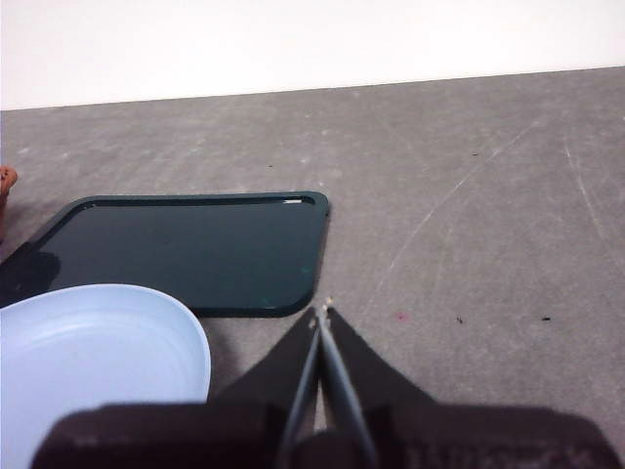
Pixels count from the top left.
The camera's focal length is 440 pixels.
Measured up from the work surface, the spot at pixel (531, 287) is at 0 cm.
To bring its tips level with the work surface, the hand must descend 12 cm.
